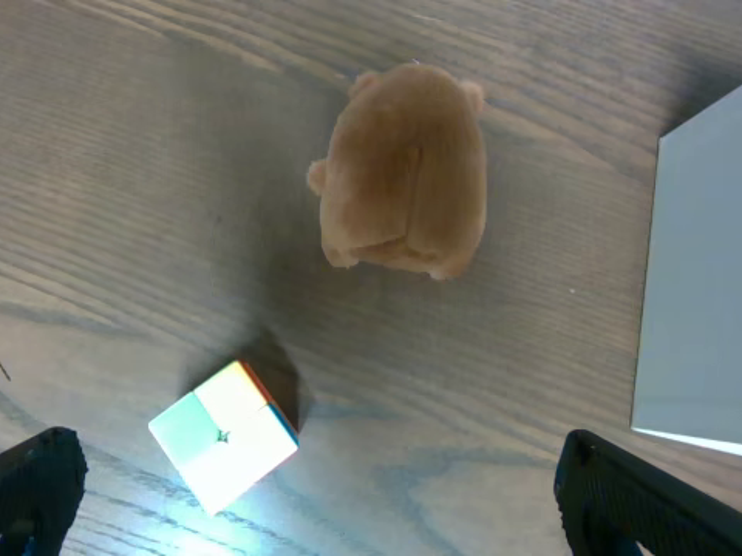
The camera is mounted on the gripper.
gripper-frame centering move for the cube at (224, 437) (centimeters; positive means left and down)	[3.9, 9.0]
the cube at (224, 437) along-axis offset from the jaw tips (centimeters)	9.9
